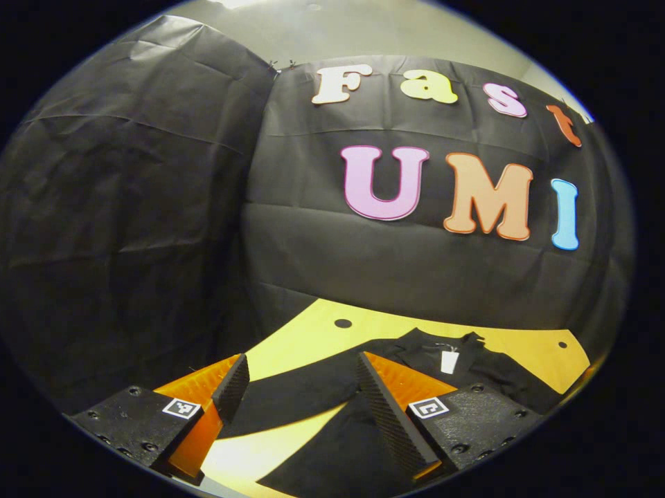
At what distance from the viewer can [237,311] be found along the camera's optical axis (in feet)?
2.804

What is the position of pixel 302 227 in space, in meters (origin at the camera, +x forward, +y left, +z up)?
(0.792, 0.109, 0.088)

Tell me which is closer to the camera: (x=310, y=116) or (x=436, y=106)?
(x=436, y=106)

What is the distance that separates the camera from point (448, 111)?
56.9cm

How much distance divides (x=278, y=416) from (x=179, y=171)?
28.15 inches

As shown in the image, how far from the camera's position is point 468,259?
0.613 meters

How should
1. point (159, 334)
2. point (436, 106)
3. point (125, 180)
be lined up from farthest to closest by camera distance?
point (436, 106) → point (159, 334) → point (125, 180)

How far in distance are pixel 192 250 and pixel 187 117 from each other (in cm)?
49.8

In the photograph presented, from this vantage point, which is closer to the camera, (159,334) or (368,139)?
(159,334)

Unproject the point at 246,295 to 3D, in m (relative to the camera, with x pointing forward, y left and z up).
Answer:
(0.918, 0.388, -0.243)

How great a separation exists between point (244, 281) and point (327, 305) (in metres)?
0.438

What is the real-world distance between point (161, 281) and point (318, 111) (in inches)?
36.44

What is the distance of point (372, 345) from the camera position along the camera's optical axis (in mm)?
467

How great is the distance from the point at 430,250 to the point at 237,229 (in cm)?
76.4

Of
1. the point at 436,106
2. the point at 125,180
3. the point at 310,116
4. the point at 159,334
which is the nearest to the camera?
the point at 125,180

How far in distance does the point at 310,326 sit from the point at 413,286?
0.366 m

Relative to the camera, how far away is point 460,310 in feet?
2.114

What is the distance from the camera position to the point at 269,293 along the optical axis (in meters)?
0.876

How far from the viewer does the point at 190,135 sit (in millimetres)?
488

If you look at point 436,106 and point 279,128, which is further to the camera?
point 279,128

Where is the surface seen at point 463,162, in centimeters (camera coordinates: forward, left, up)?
(57.3, -44.1, 31.6)

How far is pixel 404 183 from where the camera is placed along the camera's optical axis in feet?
2.171

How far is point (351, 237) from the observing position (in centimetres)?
73.4
